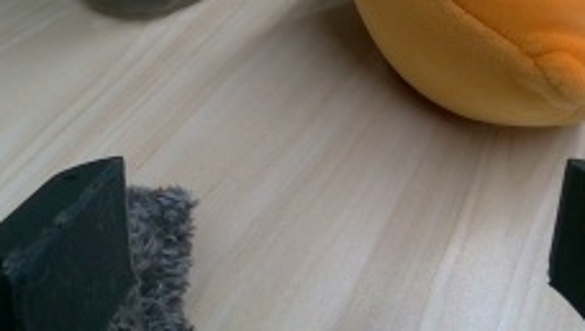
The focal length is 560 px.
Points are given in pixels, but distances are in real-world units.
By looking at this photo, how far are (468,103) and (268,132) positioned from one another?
74 mm

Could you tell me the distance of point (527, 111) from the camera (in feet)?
0.616

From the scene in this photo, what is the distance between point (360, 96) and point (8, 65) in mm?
138

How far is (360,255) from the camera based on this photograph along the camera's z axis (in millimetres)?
185

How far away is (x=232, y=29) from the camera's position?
0.797ft

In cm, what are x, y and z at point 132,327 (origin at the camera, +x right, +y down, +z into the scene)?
(-3.5, 3.5, 12.3)

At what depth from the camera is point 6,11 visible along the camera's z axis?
0.227 meters

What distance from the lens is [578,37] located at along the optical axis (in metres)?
0.165

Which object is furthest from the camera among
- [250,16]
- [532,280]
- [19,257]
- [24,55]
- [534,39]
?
[250,16]

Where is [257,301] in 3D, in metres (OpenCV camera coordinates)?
(-0.010, 0.041, 0.169)

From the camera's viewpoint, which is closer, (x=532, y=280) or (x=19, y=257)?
(x=19, y=257)

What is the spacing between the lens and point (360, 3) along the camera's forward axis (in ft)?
0.683

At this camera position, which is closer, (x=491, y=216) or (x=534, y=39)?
(x=534, y=39)

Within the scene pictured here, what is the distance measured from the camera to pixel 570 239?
9.7 cm

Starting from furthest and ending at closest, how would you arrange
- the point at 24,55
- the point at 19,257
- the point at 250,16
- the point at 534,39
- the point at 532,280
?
the point at 250,16
the point at 24,55
the point at 532,280
the point at 534,39
the point at 19,257

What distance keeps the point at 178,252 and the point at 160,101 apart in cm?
7.3

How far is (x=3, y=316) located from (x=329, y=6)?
0.747ft

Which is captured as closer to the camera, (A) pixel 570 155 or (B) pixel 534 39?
(B) pixel 534 39

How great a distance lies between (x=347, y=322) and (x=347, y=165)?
6.1cm

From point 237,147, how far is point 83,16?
0.303 feet

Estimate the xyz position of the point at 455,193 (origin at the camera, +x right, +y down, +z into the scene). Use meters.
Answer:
(0.061, 0.010, 0.208)

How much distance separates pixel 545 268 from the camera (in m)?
0.194

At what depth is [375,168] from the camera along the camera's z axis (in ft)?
0.685
